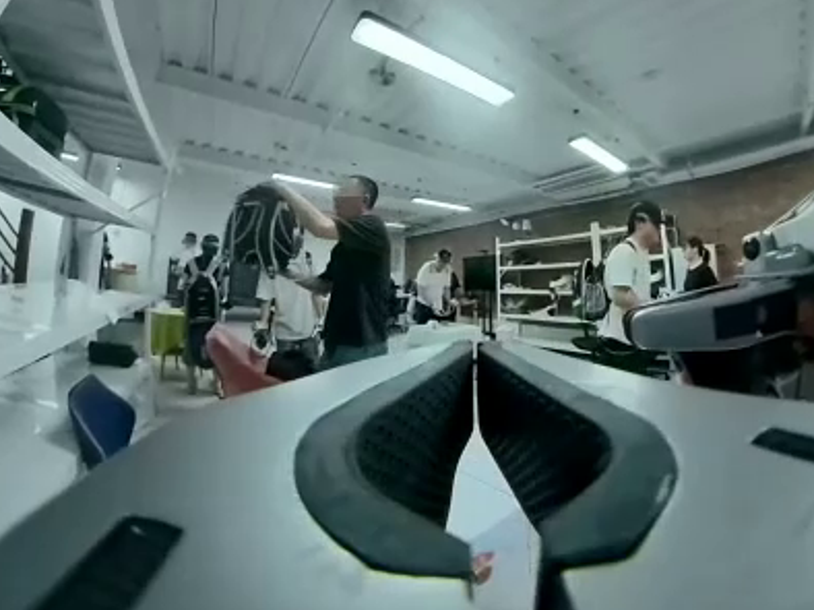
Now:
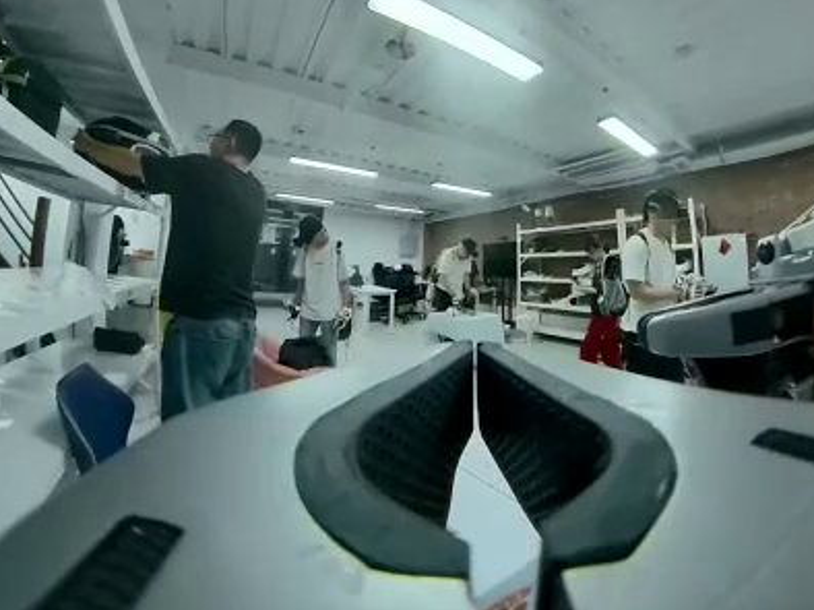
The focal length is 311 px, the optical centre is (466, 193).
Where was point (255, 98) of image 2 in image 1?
[240, 116]
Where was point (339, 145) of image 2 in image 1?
[321, 161]
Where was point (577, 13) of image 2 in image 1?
[547, 42]
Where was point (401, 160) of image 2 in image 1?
[382, 176]
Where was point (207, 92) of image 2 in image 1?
[194, 109]
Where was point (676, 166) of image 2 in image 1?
[647, 181]
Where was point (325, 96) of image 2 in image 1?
[308, 115]
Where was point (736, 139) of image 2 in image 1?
[704, 154]
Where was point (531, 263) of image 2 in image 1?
[511, 275]
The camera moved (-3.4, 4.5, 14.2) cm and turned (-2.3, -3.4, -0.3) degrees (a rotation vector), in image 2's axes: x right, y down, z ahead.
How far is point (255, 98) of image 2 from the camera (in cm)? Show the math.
Match in image 1: (240, 116)
Lens distortion: too large to triangulate
Depth: about 307.8 cm
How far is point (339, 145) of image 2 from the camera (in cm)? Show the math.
Match in image 1: (321, 161)
Lens distortion: small
Corrected for the turn = (321, 161) rotated by (2.3, 3.4, 0.3) degrees = (342, 149)
Shift in y = 149 - 145 = 4 px, too small to triangulate
Depth: about 446.5 cm
